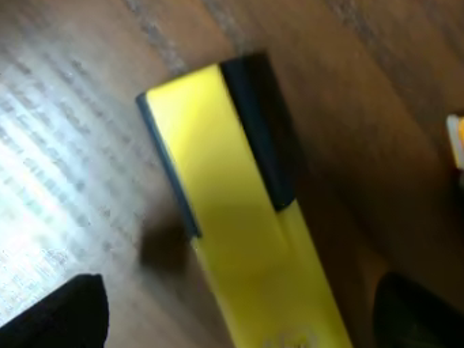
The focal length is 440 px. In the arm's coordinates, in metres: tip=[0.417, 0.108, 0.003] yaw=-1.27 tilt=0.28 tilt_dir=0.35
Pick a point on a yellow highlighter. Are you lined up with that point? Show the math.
Yellow highlighter: pixel (241, 227)
Spot straight below the gripper: (235, 305)
Gap right in the image: about 0.002 m
Gap up in the image: about 0.018 m
Image right, in the arm's axes = (cos(yaw), sin(yaw)) = (cos(-1.27), sin(-1.27)) = (0.296, -0.955)
Image up, in the arm's axes = (-sin(yaw), cos(yaw)) = (0.955, 0.296)
Move = gap right * image right + gap up * image up = 0.002 * (0.296, -0.955) + 0.018 * (0.955, 0.296) = (0.018, 0.003) m
Target = tip + move = (0.417, 0.108) + (0.018, 0.003) = (0.435, 0.111) m
Distance to move = sqrt(0.018^2 + 0.003^2) = 0.018 m
Lined up (within 0.02 m)? 0.018 < 0.02, so yes
